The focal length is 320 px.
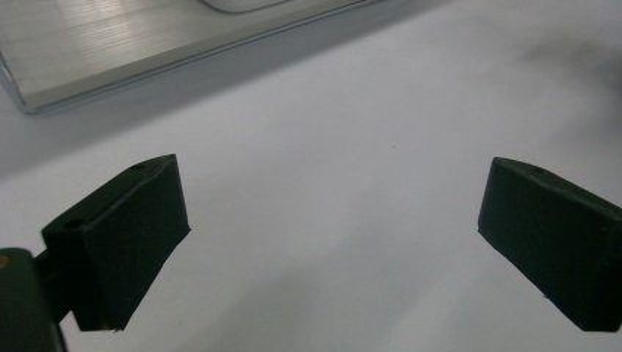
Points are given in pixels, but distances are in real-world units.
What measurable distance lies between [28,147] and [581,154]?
0.349m

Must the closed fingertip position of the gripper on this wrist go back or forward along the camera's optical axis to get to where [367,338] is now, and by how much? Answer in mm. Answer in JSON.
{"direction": "forward", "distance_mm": 21}

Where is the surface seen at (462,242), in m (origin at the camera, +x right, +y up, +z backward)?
(0.079, -0.035, -0.165)

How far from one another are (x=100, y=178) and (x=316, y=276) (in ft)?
0.417

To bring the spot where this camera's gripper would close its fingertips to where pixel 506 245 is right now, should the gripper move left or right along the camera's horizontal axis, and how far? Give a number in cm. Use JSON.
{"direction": "right", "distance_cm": 4.4}

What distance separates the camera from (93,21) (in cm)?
23.9

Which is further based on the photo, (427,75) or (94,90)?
(427,75)

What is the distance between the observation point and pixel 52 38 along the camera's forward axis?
0.726 feet

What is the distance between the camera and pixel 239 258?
0.150 m

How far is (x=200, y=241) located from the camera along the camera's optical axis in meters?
0.154

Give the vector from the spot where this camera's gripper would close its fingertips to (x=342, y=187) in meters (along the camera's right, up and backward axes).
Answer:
(0.008, -0.004, -0.070)

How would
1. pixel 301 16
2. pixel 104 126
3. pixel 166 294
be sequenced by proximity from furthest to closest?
pixel 301 16
pixel 104 126
pixel 166 294

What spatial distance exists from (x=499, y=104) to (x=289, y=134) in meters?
0.166

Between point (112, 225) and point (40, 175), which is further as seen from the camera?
point (40, 175)

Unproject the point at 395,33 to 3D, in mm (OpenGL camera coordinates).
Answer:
(79, 135, -299)

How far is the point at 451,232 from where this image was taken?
169 mm

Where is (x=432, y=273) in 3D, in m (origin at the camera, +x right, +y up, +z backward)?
(0.058, -0.047, -0.153)

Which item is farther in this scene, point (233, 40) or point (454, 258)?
point (233, 40)

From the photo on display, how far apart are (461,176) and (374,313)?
4.07 inches

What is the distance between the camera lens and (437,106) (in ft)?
0.772

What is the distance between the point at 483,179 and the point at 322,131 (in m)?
0.104

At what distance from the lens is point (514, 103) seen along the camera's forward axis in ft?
0.808

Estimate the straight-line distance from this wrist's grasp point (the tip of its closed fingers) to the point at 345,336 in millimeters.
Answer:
68

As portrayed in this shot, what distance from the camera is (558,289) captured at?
7.3 centimetres

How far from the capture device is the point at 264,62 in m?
0.251

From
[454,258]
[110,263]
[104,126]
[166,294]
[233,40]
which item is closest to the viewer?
[110,263]

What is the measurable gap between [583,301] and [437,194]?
4.66 inches
